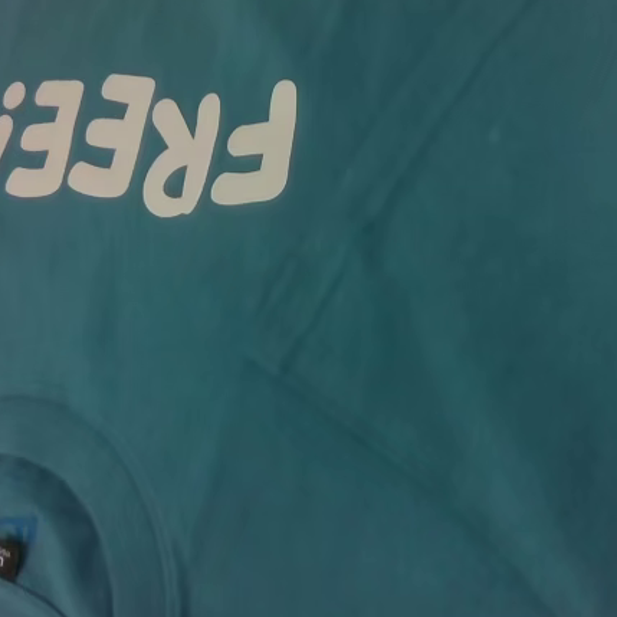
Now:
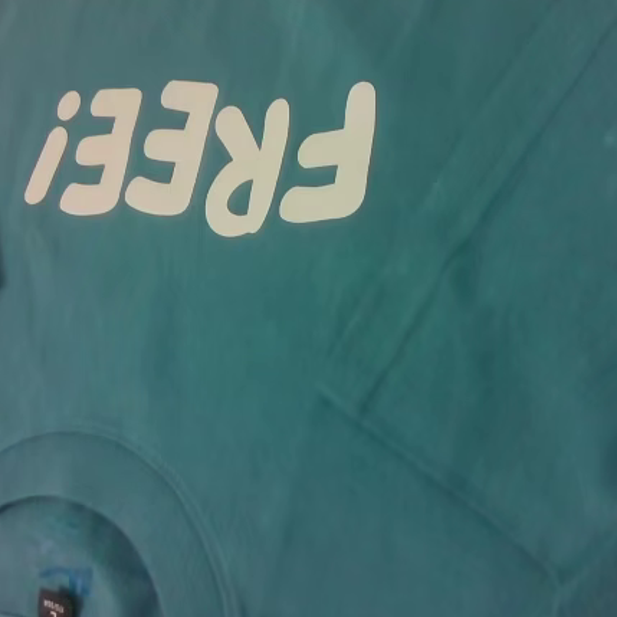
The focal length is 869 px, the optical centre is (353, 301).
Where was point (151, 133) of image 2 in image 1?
[93, 121]
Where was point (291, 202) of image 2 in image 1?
[221, 186]
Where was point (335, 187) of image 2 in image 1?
[261, 174]
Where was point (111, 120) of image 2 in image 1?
[54, 109]
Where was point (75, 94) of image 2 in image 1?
[20, 84]
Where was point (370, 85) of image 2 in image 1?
[291, 83]
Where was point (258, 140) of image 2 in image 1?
[191, 130]
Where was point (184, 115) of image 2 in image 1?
[124, 106]
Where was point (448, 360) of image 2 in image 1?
[356, 324]
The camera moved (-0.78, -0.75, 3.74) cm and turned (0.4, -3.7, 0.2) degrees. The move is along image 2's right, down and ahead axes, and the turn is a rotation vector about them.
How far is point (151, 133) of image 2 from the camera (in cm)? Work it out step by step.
Same point in image 1: (93, 121)
Lens distortion: small
Corrected for the turn = (93, 121) rotated by (-0.4, 3.7, -0.2) degrees = (153, 131)
Shift in x = 153 - 151 = 2 px, too small to triangulate
Depth by eye: about 35.2 cm
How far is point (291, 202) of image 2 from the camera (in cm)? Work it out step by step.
Same point in image 1: (221, 186)
Lens distortion: small
Corrected for the turn = (221, 186) rotated by (-0.4, 3.7, -0.2) degrees = (278, 193)
Shift in x = 278 - 291 = -13 px
Pixels from centre = 278 - 353 = -75 px
Depth = (focal length * move right - pixels from centre * move ahead) / shift = (869 * (-0.78) - (-75) * 3.74) / (-13) = (-677.82 - (-280.5)) / (-13) = -397.32 / (-13) = 30.6 cm
